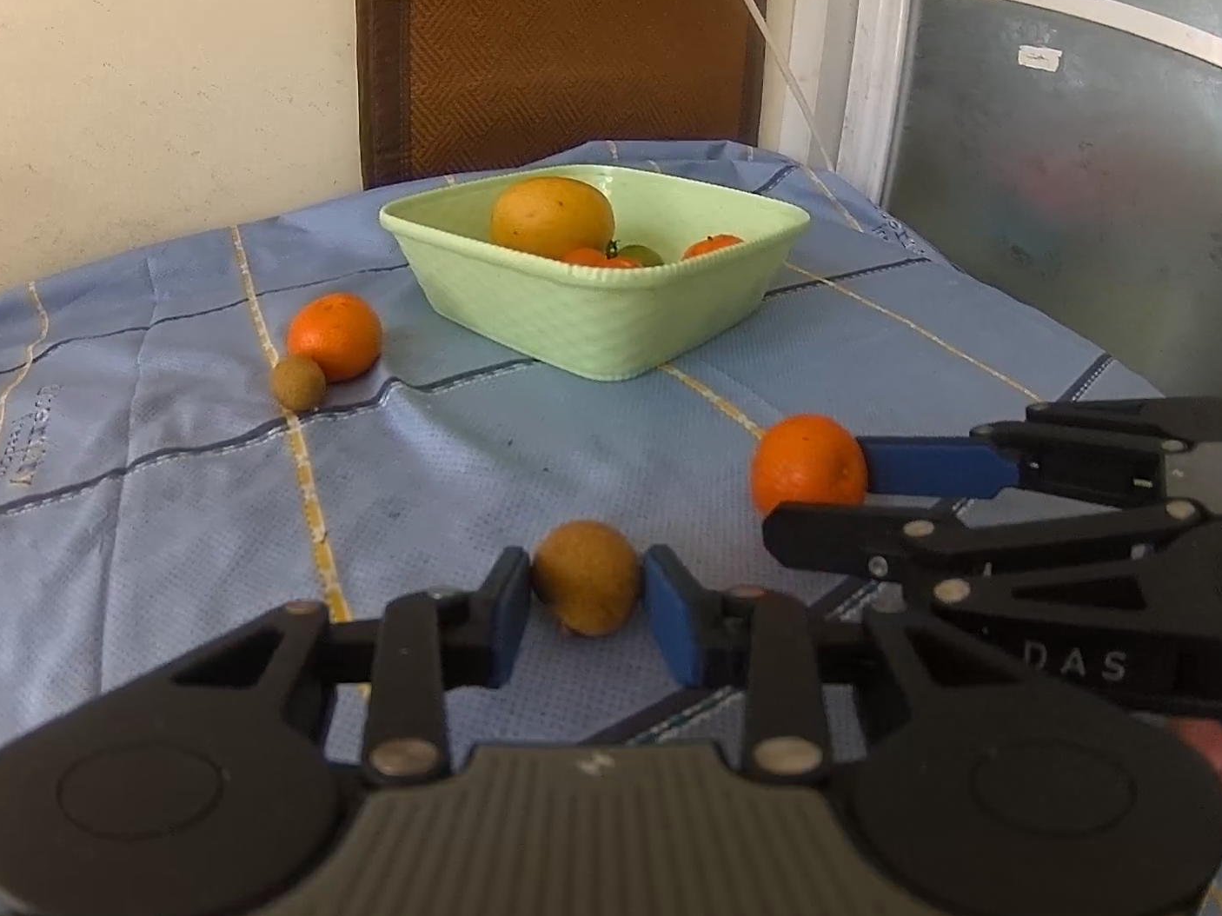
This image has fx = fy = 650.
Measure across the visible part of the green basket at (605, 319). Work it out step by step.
Real size ≈ 18.5 cm
Edges: (383, 228), (759, 303)
Apparent size = sqrt((759 - 383)^2 + (303 - 228)^2) = 383 px
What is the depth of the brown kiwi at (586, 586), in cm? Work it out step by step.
Real size ≈ 2.9 cm
Edges: (586, 520), (586, 637)
Apparent size = 637 - 520 = 117 px
Distance = focal length * real size / apparent size = 650 * 2.9 / 117 = 16.1 cm
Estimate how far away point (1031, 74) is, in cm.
39.2
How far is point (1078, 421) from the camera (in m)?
0.157
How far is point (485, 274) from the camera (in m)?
0.260
